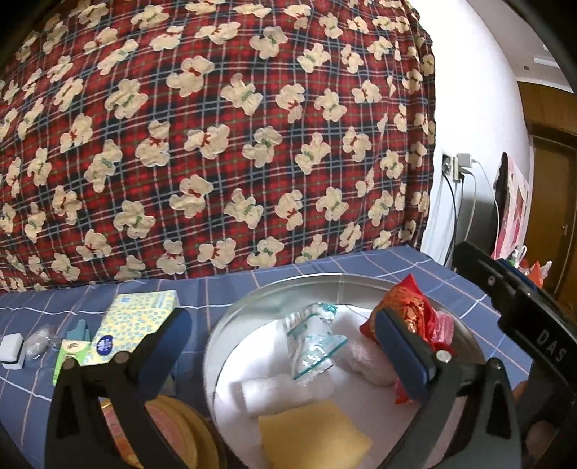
Determine the additional camera distance of the spot at [333, 66] over the spot at [131, 167].
=> 6.2 cm
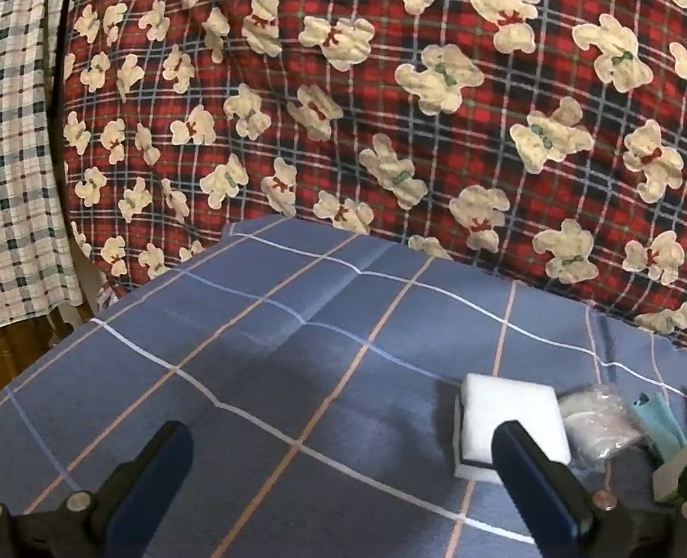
Determine the additional camera distance of the spot at [408, 490] over the spot at [451, 537].
=> 2.2 cm
